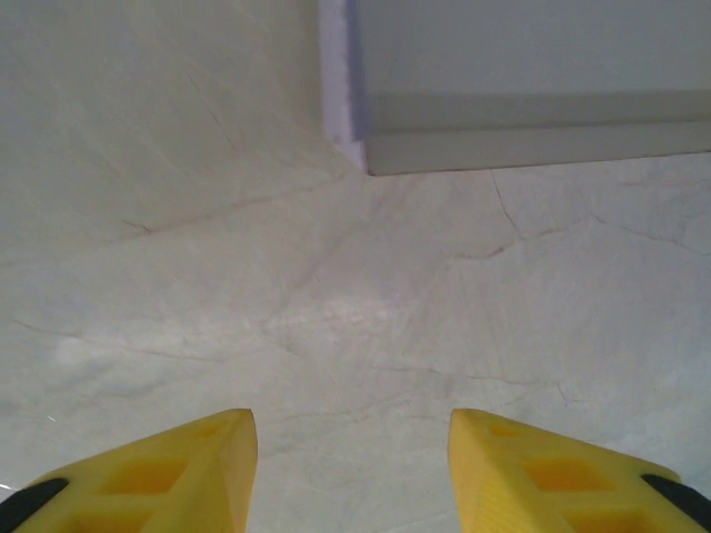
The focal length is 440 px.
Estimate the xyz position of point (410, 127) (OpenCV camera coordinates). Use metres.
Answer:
(0.020, -0.046, 0.141)

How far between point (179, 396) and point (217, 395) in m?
0.013

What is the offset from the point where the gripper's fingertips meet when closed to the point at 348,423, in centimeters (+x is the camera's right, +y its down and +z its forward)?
(-0.1, 2.9, 8.6)

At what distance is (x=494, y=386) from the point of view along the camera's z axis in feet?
0.658

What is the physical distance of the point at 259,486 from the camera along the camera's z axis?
176mm

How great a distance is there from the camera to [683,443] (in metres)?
0.283

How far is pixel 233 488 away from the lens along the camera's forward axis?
78 millimetres

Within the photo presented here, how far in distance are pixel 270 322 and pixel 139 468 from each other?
0.265ft

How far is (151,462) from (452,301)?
0.418ft

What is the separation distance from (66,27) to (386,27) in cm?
8.3

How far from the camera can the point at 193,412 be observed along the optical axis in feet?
0.503

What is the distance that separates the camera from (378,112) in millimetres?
136

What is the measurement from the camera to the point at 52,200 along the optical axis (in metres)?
0.115

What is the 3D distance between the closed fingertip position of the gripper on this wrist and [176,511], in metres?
0.043

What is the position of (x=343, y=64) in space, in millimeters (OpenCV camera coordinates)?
(-2, -59, 127)

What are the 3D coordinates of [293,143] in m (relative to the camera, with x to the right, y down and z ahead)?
(-0.017, -0.037, 0.131)

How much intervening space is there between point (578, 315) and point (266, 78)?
0.557 ft

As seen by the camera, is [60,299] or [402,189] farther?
[402,189]

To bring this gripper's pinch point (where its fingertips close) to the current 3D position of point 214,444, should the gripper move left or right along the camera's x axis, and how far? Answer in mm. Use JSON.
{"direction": "left", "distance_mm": 24}

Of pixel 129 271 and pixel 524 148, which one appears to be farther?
pixel 524 148

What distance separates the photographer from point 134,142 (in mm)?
117

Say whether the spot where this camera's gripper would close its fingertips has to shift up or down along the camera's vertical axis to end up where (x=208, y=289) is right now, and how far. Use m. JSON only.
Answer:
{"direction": "up", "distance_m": 0.028}

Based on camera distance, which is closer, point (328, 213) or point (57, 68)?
point (57, 68)

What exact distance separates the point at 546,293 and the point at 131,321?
0.163 meters

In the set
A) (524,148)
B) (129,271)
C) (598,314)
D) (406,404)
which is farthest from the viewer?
(598,314)

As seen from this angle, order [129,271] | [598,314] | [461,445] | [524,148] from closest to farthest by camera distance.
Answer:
[461,445], [129,271], [524,148], [598,314]

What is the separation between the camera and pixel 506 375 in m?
0.200
